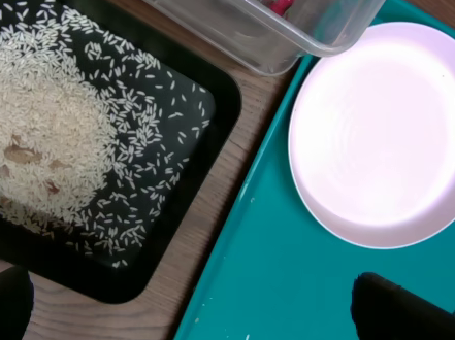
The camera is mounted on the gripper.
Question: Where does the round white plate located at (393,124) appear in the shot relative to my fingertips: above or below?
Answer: above

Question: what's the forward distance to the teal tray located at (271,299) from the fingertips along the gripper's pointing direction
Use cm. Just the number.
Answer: 14.7

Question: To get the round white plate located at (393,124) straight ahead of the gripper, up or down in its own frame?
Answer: down

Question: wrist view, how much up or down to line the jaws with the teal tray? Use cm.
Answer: 16.7 down

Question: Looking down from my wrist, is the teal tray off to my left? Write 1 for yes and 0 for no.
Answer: 0

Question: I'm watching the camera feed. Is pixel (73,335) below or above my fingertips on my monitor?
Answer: below

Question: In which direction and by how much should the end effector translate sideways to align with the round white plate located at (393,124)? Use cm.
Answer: 17.5 to the right

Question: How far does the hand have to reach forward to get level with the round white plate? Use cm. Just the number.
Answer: 20.8

